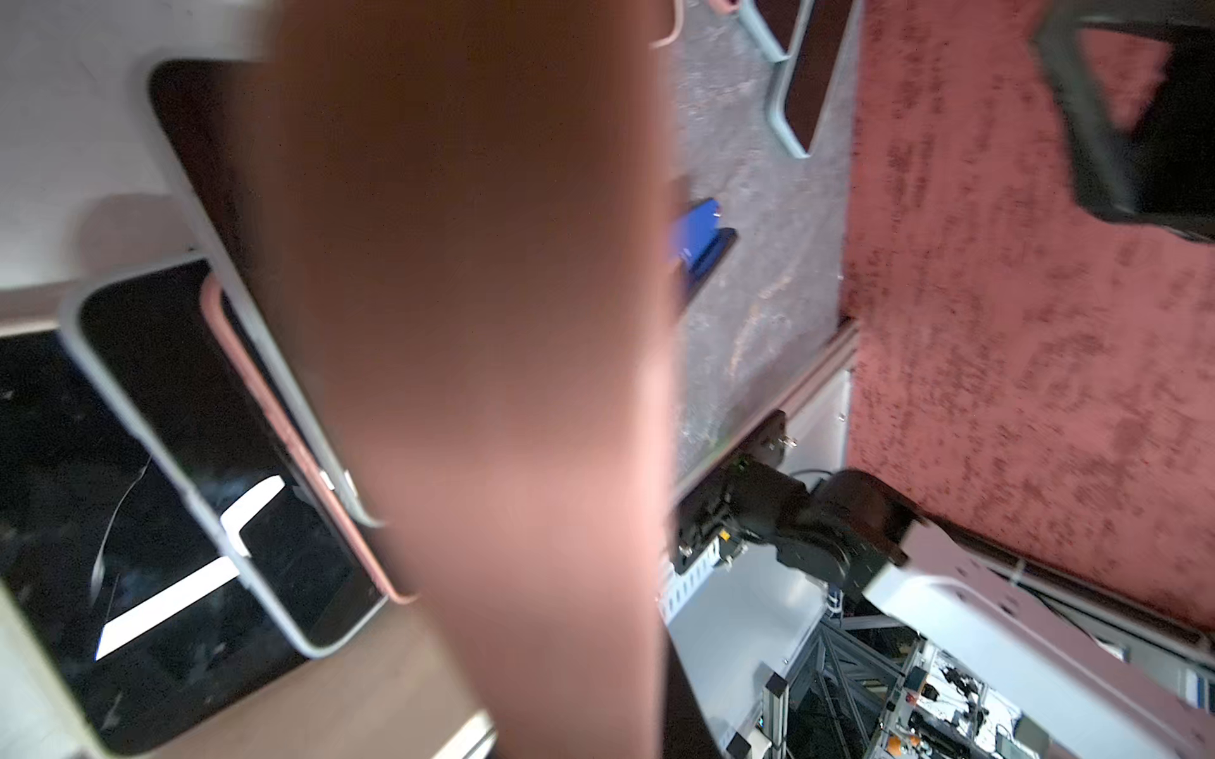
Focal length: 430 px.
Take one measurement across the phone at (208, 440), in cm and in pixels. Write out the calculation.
Actual span ≈ 14.6 cm
Edges: (121, 274), (322, 656)
Span in the image = √((322 − 121)² + (656 − 274)²) = 432 px
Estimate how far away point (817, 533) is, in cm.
33.4
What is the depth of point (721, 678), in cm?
56.9
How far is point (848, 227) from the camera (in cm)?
54.9
